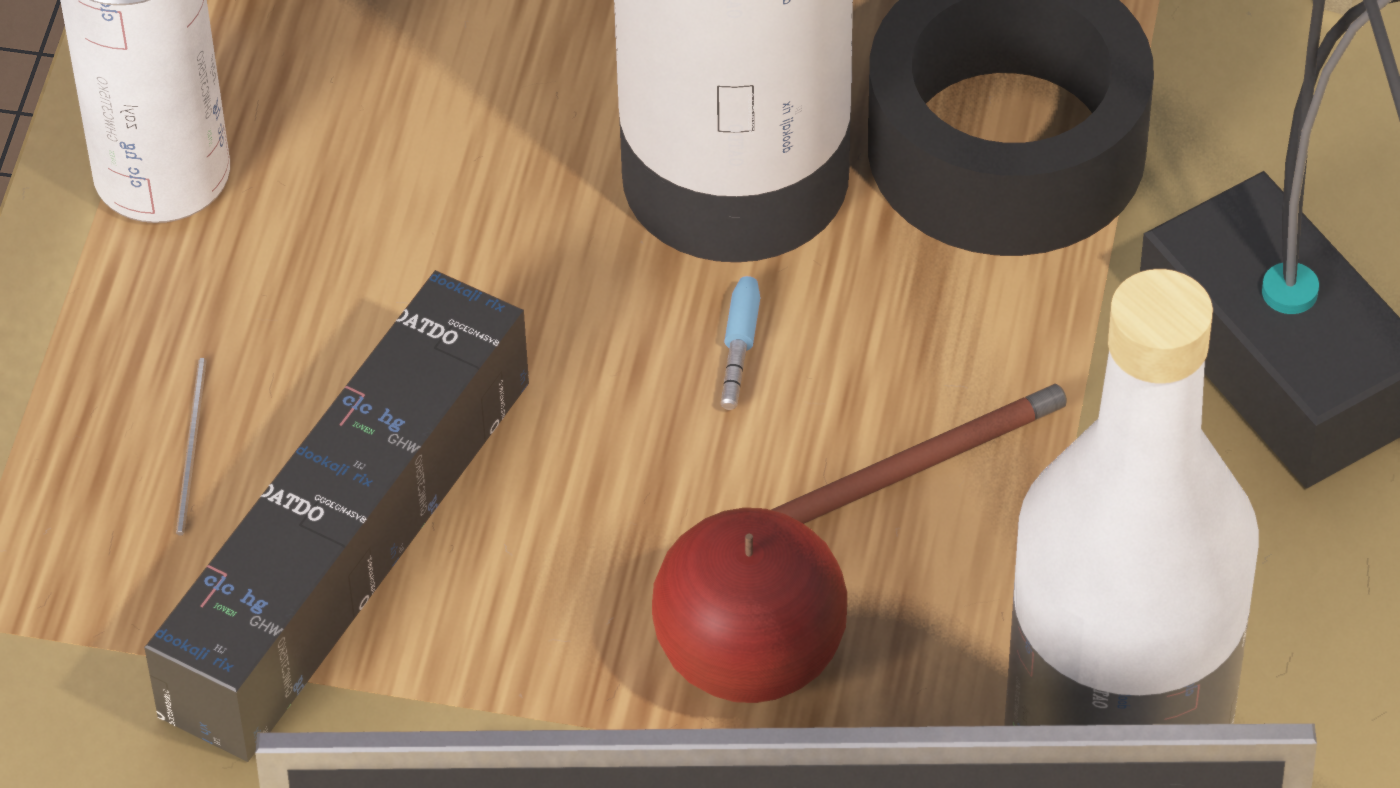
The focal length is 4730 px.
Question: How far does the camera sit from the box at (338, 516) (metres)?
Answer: 1.68 metres

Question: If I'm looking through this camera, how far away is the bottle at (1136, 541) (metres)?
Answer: 1.46 metres

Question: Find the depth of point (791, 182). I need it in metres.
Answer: 1.77 metres

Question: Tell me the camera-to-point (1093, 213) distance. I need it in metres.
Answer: 1.80 metres

